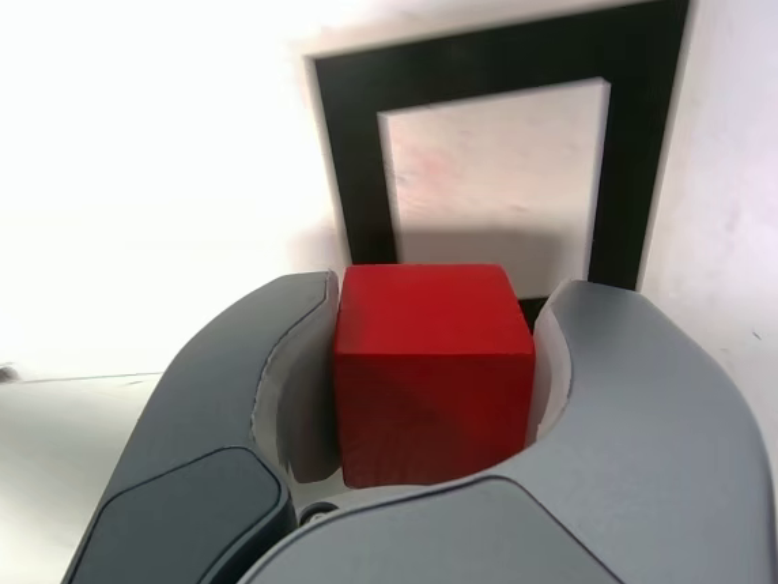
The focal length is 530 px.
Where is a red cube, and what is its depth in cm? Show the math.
Location: (431, 341)
Edge pixels: (335, 377), (532, 370)
Size in pixels = √((532 − 335)² + (377 − 370)²) = 197 px
True size ≈ 3.8 cm
Depth = focal length × true size / size in pixels = 530 × 3.8 / 197 = 10.2 cm
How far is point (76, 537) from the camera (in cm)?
31.5
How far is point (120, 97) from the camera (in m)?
0.154
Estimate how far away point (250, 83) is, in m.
0.149
